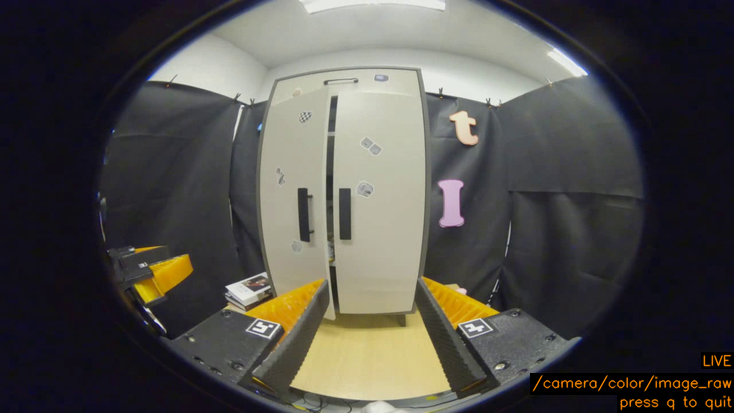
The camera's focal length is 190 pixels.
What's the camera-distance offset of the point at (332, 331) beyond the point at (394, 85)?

~7.4 centimetres.

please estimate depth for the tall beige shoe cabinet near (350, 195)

~45.2 centimetres.

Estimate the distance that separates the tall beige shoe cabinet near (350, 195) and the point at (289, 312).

~37.9 centimetres.

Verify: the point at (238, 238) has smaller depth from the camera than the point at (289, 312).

No.

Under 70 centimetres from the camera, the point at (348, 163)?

Yes.

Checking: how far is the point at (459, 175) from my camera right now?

~98.1 centimetres.

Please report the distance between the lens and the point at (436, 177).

~100.5 centimetres.

